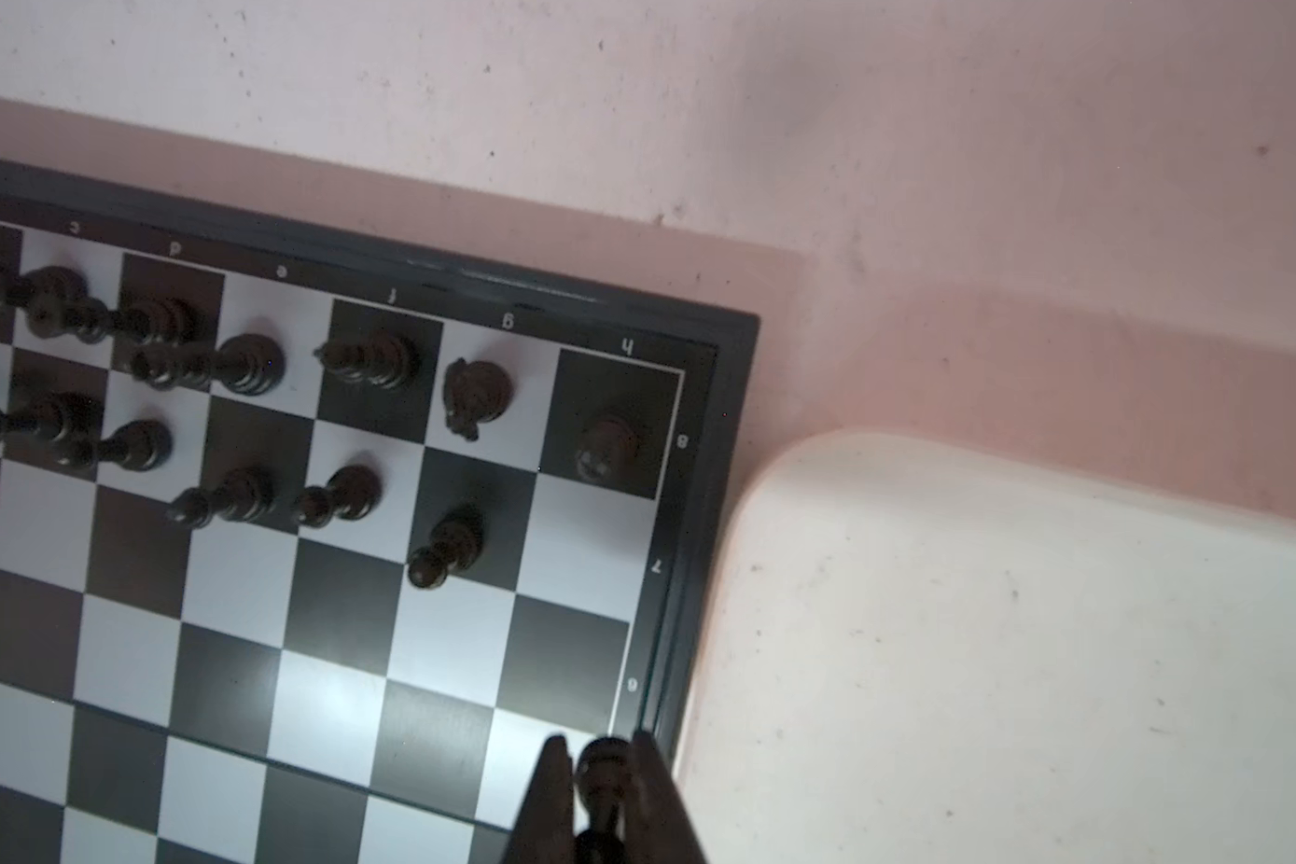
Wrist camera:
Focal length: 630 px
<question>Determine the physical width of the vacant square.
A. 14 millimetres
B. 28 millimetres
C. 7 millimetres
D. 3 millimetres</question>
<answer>B</answer>
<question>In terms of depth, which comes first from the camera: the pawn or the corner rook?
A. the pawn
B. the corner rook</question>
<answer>A</answer>
